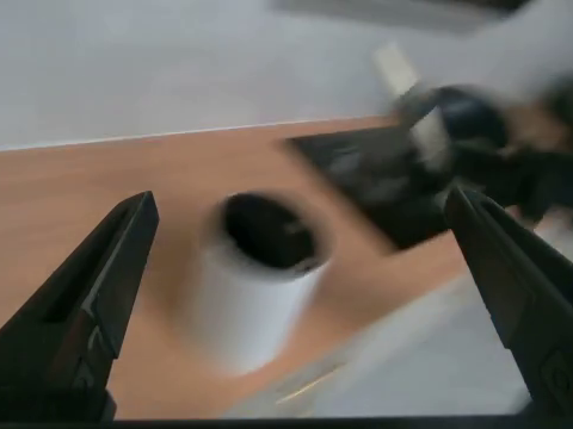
Input: What is the depth value of point (10,219)?
Output: Approximately 57.4 centimetres.
Input: Point (364,399) or the holder located at (252,286), which one's closer?
Output: The holder located at (252,286).
Input: Point (210,92) — depth?
Output: Approximately 91.3 centimetres.
Input: Point (342,123): how much farther than point (51,43)?
Output: Approximately 61.9 centimetres.
Input: depth from camera for point (127,379)
Output: Approximately 46.4 centimetres.
Input: Quick sanity check: point (426,225) more than 51 centimetres out from the camera? Return a boolean.
Output: True
